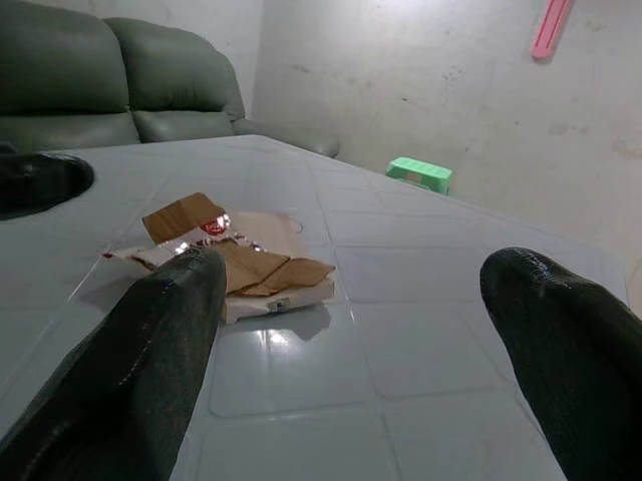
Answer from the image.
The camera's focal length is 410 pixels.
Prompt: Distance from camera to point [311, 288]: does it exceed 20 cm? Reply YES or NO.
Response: YES

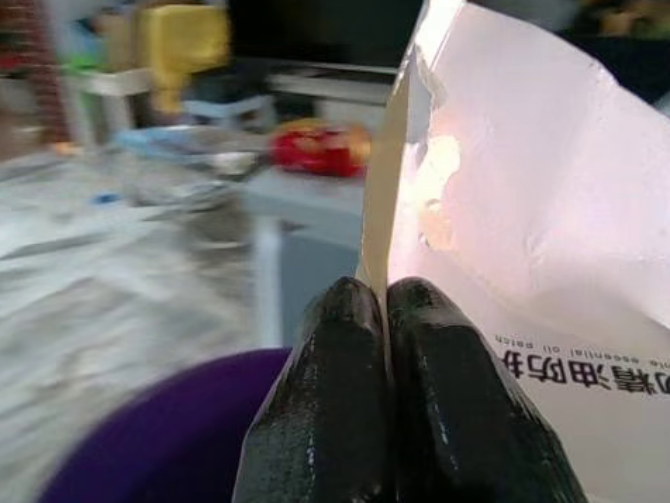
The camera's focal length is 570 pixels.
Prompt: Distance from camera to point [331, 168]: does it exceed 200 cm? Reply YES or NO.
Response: NO

